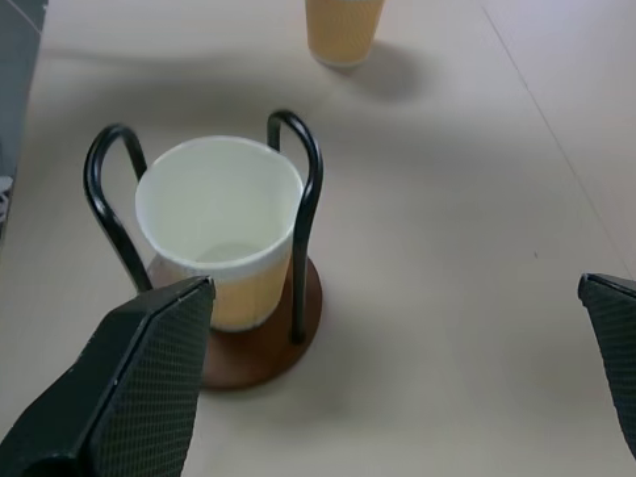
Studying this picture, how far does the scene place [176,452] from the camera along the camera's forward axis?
83 mm

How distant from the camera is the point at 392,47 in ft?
1.475

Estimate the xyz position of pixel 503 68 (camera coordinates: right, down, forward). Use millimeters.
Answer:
(164, -149, 449)

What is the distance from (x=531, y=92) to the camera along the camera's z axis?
0.436 m

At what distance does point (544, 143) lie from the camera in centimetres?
40.3

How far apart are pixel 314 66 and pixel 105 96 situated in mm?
162

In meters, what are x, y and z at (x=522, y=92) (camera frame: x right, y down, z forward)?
(0.174, -0.124, 0.434)

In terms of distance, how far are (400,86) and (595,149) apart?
0.165 m

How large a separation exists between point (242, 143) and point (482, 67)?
0.296 metres

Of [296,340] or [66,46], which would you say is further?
[66,46]

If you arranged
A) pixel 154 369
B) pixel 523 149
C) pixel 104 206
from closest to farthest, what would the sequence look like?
pixel 154 369
pixel 104 206
pixel 523 149

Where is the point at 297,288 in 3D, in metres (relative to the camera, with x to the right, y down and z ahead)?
(-0.009, 0.022, 0.234)

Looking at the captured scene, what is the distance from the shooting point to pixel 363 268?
327 mm

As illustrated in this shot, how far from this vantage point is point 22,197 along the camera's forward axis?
1.118 feet

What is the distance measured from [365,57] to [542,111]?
154 millimetres

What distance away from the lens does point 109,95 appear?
0.395 m

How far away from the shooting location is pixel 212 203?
0.263m

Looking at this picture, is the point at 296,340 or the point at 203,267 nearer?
the point at 203,267

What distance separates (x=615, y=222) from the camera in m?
0.366

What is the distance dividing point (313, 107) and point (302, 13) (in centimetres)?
11.8

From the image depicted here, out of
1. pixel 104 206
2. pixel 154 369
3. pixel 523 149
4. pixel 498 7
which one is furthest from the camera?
pixel 498 7

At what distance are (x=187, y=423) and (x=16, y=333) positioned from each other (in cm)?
24.9
